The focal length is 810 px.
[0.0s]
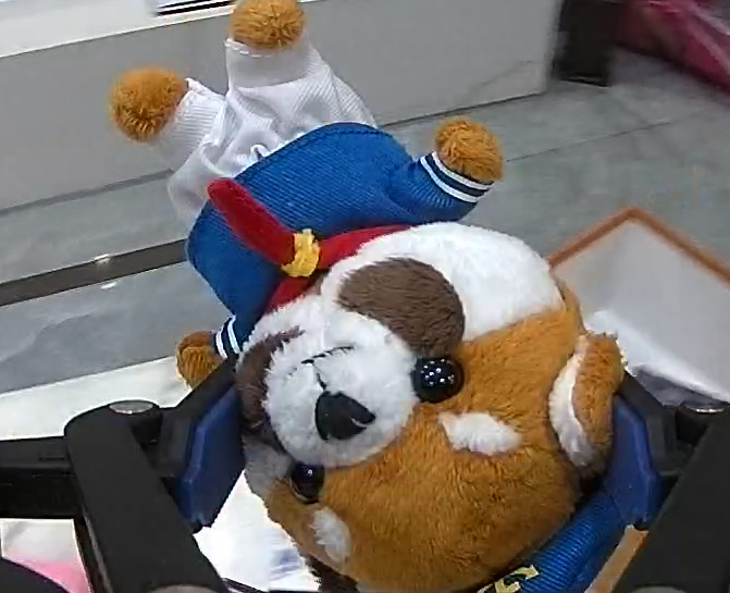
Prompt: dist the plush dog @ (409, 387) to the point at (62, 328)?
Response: About 1150 mm, straight-line.

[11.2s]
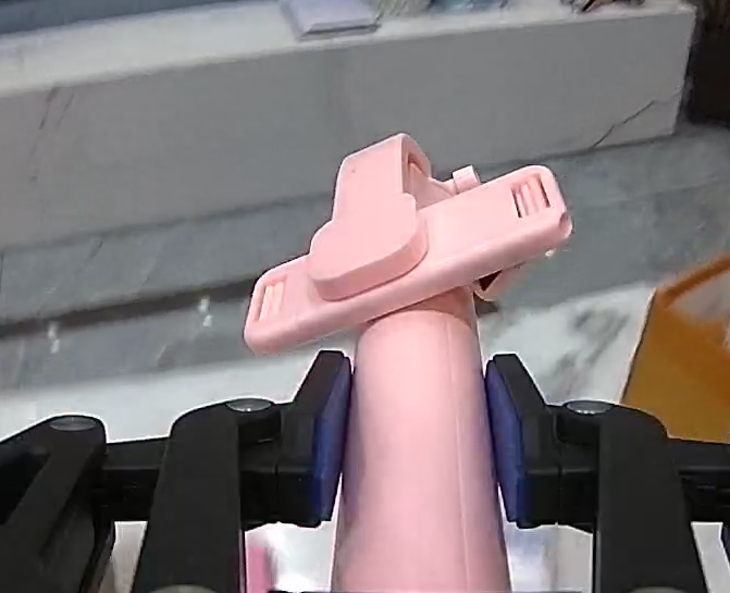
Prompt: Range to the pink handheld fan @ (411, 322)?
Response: Close to 140 mm.

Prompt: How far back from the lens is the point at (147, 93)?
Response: Estimated at 1246 mm.

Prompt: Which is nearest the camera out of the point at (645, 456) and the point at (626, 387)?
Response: That would be the point at (645, 456).

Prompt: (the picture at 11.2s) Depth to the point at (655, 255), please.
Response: Its depth is about 1331 mm.

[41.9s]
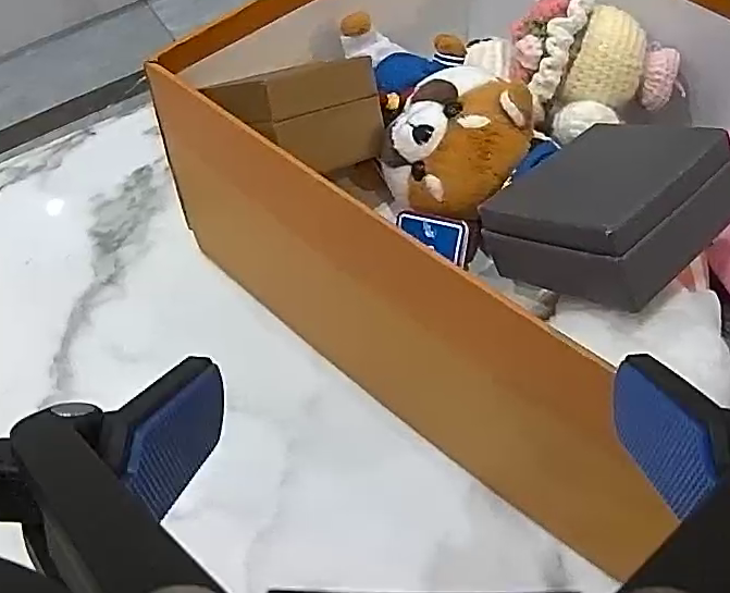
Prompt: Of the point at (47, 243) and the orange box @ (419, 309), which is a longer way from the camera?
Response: The point at (47, 243) is more distant.

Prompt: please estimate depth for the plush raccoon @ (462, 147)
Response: About 331 mm.

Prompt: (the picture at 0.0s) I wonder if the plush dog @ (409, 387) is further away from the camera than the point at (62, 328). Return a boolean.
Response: false

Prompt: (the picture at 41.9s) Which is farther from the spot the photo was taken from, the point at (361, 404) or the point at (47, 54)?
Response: The more distant is the point at (47, 54).

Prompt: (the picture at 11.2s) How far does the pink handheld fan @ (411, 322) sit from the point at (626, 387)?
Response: The distance is about 418 mm.

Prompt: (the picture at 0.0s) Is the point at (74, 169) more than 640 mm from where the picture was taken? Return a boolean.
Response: true

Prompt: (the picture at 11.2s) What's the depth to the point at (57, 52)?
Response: Its depth is about 1281 mm.

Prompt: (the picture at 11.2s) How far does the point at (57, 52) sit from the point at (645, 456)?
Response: About 1385 mm apart.

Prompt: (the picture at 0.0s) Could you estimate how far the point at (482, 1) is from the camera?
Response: Approximately 1475 mm.

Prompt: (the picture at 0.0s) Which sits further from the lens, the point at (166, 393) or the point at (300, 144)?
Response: The more distant is the point at (166, 393).

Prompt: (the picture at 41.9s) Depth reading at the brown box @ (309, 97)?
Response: Somewhere near 338 mm.

